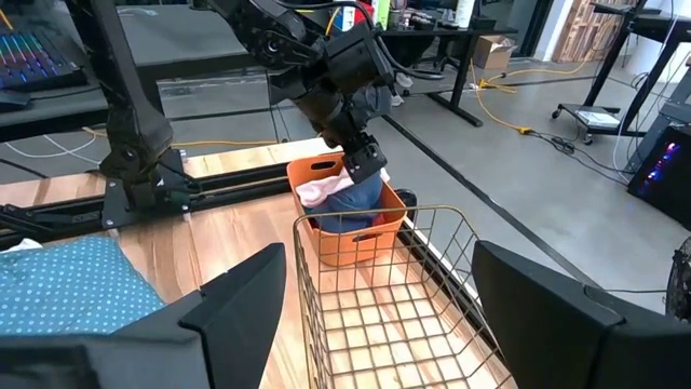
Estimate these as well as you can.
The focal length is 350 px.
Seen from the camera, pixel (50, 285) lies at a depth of 36.8 cm.
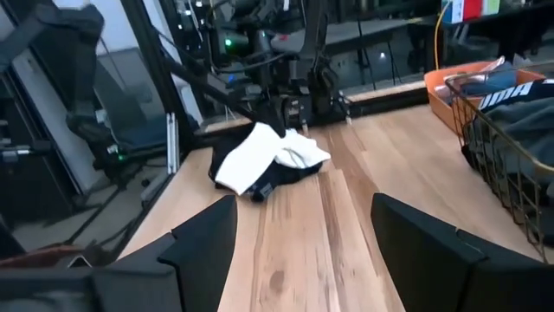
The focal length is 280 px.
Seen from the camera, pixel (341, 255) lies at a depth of 34.0 cm.
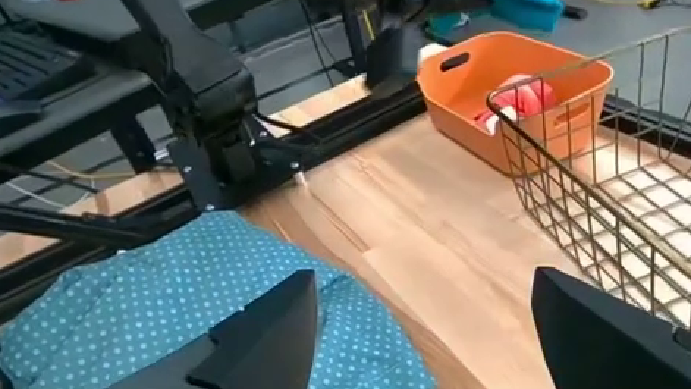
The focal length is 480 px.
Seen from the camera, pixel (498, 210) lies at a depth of 46.1 cm.
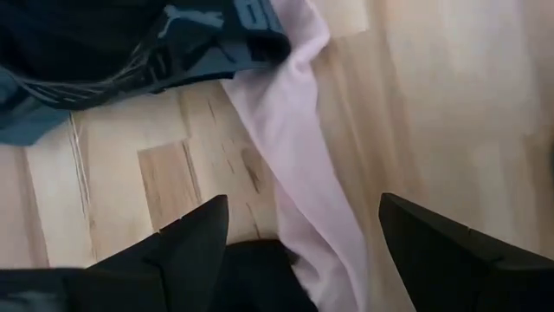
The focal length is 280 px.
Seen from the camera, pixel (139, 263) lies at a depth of 5.8 cm.
